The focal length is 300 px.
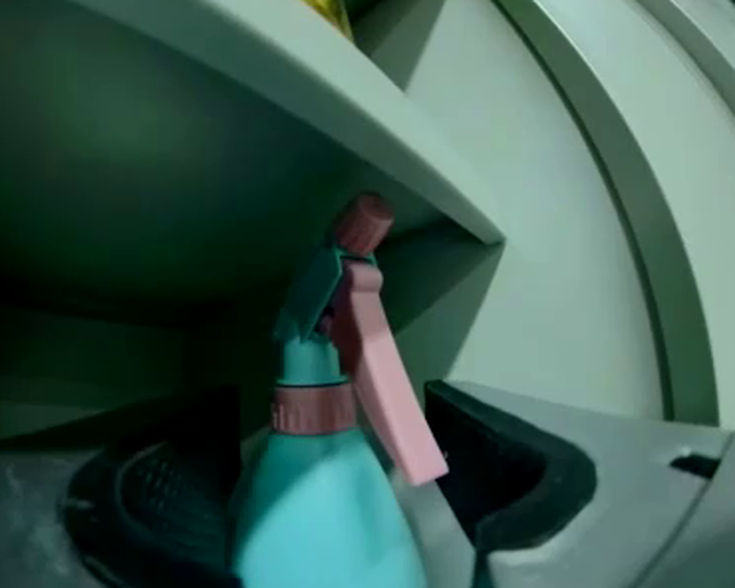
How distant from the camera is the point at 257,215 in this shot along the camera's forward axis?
11.5 centimetres

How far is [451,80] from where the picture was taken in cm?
14.6

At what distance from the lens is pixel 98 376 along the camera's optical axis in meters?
0.259

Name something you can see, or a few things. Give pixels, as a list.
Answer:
- teal spray bottle (320, 573)
- grey shelf (92, 12)

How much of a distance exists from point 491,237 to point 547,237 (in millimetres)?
23

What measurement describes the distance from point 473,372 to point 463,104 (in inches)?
5.36

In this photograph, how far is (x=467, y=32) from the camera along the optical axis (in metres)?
0.139

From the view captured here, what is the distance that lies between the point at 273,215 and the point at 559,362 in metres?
0.127

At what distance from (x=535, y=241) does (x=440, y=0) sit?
0.188m

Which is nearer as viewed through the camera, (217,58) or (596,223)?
(217,58)

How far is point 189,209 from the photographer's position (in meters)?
0.102

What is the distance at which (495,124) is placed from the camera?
0.426ft

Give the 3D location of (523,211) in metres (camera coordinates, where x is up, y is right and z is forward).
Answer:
(0.034, 0.068, 0.121)

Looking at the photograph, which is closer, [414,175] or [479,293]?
[414,175]

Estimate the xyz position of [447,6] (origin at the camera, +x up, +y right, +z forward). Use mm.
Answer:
(192, 62, 148)

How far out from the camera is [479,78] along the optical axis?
0.444ft

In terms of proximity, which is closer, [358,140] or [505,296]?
[358,140]

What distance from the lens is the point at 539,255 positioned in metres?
0.116
